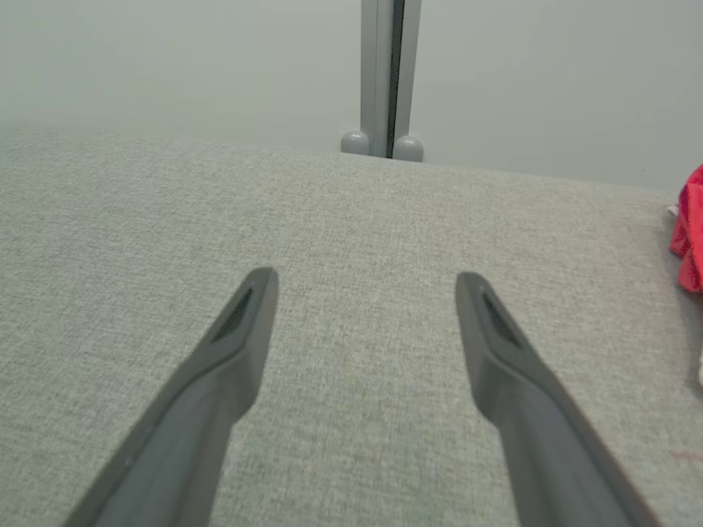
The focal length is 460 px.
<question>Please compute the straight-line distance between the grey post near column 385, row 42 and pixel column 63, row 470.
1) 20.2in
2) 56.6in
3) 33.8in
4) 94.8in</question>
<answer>1) 20.2in</answer>
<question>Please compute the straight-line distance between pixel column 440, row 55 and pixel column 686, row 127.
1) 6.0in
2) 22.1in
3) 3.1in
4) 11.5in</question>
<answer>4) 11.5in</answer>
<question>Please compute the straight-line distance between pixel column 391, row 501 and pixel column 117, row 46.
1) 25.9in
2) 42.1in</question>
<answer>1) 25.9in</answer>
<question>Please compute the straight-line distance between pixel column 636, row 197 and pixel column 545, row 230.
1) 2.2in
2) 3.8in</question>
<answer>2) 3.8in</answer>
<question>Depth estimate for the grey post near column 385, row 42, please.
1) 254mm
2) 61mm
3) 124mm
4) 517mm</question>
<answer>4) 517mm</answer>
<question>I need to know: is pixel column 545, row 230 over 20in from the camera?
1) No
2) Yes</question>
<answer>1) No</answer>
